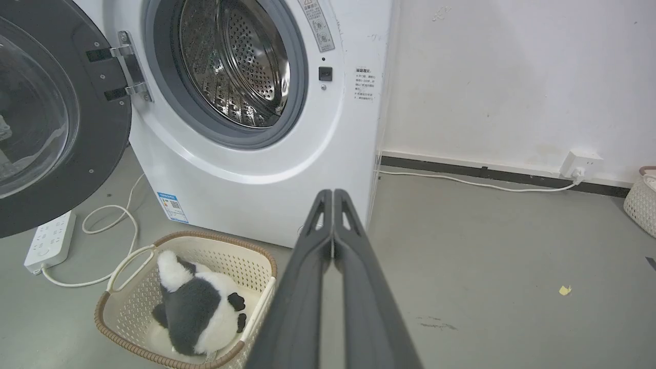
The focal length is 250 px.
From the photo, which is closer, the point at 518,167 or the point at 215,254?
the point at 215,254

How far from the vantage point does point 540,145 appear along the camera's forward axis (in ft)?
2.805

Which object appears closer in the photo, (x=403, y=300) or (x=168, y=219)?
(x=403, y=300)

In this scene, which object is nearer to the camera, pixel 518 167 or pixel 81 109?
pixel 81 109

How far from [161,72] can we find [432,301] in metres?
0.777

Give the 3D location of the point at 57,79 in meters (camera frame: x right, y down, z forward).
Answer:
(-0.454, -0.171, 0.398)

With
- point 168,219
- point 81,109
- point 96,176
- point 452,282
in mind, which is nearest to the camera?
point 81,109

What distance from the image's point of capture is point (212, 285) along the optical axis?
0.485 metres

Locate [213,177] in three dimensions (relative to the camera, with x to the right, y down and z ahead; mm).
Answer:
(-270, -11, 597)

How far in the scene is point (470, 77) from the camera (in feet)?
2.622

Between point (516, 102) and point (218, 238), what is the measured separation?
970mm

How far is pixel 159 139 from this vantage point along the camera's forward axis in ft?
1.895

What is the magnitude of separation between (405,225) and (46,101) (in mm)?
869

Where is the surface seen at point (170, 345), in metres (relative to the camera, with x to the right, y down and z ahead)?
(-0.322, 0.337, 0.501)

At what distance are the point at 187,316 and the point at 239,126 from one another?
0.397 metres

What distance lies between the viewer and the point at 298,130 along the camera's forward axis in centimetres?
48.4

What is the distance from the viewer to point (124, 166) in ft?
3.610

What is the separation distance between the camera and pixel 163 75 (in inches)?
19.75

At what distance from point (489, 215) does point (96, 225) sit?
1.293 meters

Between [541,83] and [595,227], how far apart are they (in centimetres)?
48.4

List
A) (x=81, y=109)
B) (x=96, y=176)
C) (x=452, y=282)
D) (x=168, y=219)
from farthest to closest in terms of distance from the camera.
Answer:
(x=168, y=219) → (x=452, y=282) → (x=96, y=176) → (x=81, y=109)

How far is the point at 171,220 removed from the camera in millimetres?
770

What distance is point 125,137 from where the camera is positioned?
1.712ft
